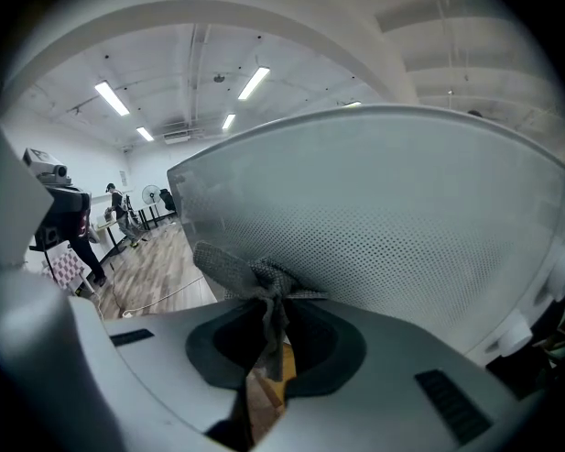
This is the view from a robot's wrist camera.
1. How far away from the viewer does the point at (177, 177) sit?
Its depth is about 12.1 centimetres.
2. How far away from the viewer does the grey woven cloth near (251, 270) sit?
Its depth is about 10.0 centimetres.
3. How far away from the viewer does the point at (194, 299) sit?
Its depth is about 116.8 centimetres.
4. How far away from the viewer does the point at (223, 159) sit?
Its depth is about 8.2 centimetres.
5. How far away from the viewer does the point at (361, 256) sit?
Its depth is about 6.5 centimetres.
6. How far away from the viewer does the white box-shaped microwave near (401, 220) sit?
Its depth is about 4.9 centimetres.
